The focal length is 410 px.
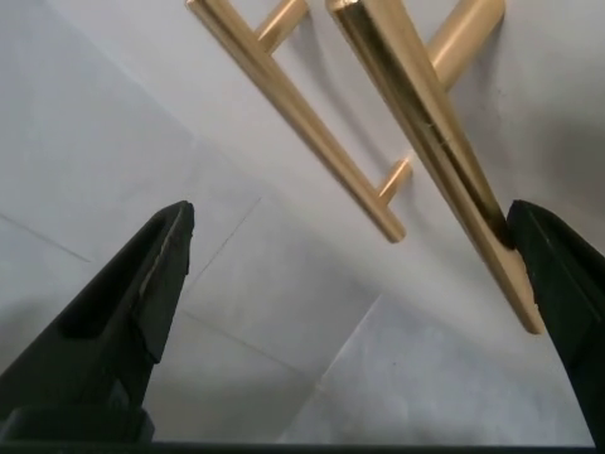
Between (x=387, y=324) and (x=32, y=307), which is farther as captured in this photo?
(x=387, y=324)

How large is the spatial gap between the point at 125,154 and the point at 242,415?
0.531 m

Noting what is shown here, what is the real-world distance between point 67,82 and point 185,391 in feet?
1.612

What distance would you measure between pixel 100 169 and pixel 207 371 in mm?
387

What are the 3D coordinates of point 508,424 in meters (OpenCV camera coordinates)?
(0.311, 0.299, 0.611)

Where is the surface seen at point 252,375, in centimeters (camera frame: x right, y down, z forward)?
(-8.9, 26.3, 74.1)

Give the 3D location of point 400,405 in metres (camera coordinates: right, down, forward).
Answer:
(0.173, 0.317, 0.727)

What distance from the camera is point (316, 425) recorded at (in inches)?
31.87

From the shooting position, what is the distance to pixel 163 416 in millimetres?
675

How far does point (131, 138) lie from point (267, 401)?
55.3cm

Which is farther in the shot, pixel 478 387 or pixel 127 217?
pixel 478 387

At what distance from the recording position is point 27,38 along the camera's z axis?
0.379m

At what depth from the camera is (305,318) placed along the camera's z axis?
0.766 m

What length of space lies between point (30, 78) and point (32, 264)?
0.220m

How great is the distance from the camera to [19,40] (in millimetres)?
377

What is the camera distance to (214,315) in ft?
2.166

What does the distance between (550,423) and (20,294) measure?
0.726 meters

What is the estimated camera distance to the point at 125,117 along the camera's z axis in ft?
1.447

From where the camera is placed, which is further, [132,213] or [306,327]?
[306,327]

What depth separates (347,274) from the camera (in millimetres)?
771

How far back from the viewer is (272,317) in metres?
0.722
